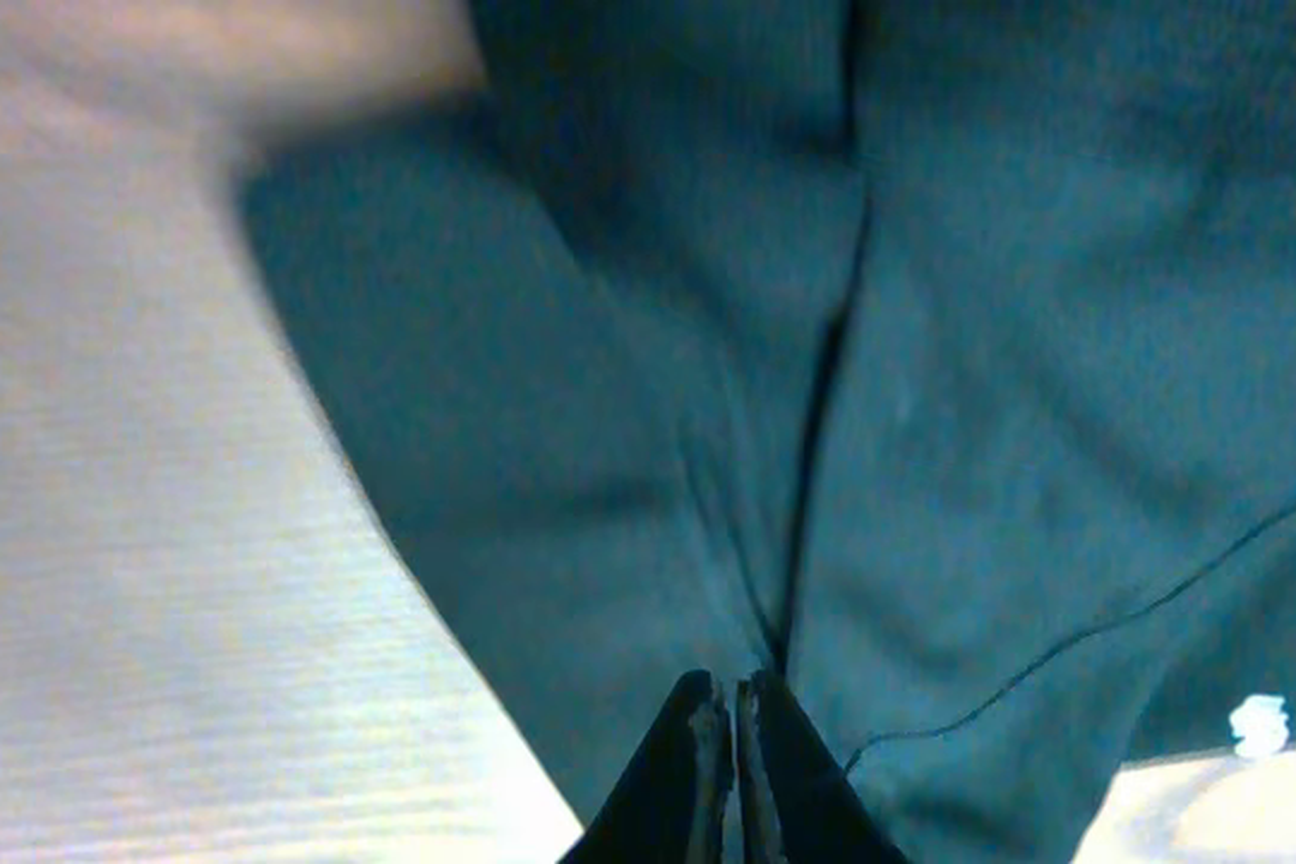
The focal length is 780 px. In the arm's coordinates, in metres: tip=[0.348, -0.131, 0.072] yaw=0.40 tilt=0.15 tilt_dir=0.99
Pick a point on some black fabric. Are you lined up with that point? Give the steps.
Black fabric: at (1119, 214)
Going straight down, the gripper lands at: (684, 449)
Gap right in the picture ≈ 0.089 m
Gap up in the picture ≈ 0.051 m
Picture right, in the arm's axes = (cos(yaw), sin(yaw)) = (cos(0.40), sin(0.40)) = (0.921, 0.389)
Picture up, in the arm's axes = (-sin(yaw), cos(yaw)) = (-0.389, 0.921)
Move = gap right × picture right + gap up × picture up = 0.089 × (0.921, 0.389) + 0.051 × (-0.389, 0.921) = (0.062, 0.082) m
New position = tip + move = (0.348, -0.131) + (0.062, 0.082) = (0.410, -0.049) m
Length of the move = √(0.062² + 0.082²) = 0.103 m
Lined up (within 0.02 m)? 0.103 ≥ 0.02, so no
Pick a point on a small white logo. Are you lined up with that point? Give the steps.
Small white logo: at (1258, 721)
Going straight down, the gripper lands at: (684, 449)
Gap right in the picture ≈ 0.162 m
Gap up in the picture ≈ -0.088 m
Picture right, in the arm's axes = (cos(yaw), sin(yaw)) = (cos(0.40), sin(0.40)) = (0.921, 0.389)
Picture up, in the arm's axes = (-sin(yaw), cos(yaw)) = (-0.389, 0.921)
Move = gap right × picture right + gap up × picture up = 0.162 × (0.921, 0.389) + (-0.088) × (-0.389, 0.921) = (0.183, -0.018) m
New position = tip + move = (0.348, -0.131) + (0.183, -0.018) = (0.531, -0.149) m
Length of the move = √(0.183² + (-0.018)²) = 0.184 m
Lined up (within 0.02 m)? 0.184 ≥ 0.02, so no
